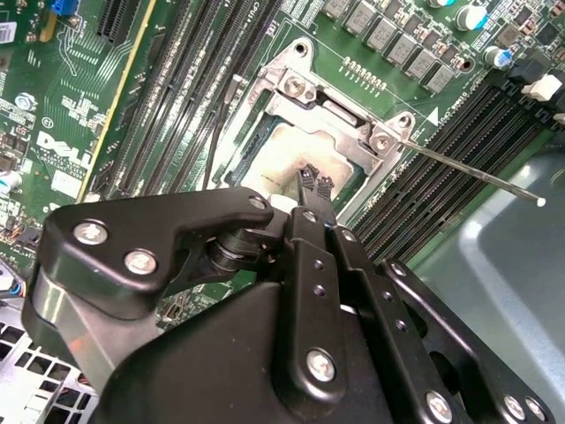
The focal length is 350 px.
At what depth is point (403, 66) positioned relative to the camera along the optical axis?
5.69 inches

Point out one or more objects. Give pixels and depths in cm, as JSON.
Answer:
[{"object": "thin steel lever", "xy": [468, 168], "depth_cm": 11.7}, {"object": "cpu cover", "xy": [331, 102], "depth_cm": 15.1}]

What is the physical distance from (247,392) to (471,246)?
15.6 cm

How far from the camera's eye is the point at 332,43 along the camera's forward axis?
0.464ft

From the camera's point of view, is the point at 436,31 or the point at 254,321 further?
the point at 436,31

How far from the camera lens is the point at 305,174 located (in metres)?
0.158

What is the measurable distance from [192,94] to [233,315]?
0.354 feet

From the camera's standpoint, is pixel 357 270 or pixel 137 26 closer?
pixel 357 270

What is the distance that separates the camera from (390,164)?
0.541 feet

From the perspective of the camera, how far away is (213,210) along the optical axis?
0.101 meters

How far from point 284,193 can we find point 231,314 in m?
0.095

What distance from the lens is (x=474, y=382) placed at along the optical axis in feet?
0.290

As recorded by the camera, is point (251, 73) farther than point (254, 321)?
Yes

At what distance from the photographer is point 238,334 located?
0.234 ft

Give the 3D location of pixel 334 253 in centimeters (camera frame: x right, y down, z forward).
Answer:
(1.8, 1.5, 12.0)

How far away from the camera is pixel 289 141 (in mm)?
156

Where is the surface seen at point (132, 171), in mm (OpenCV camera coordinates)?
(-71, -18, 168)

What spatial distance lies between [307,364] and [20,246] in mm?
203
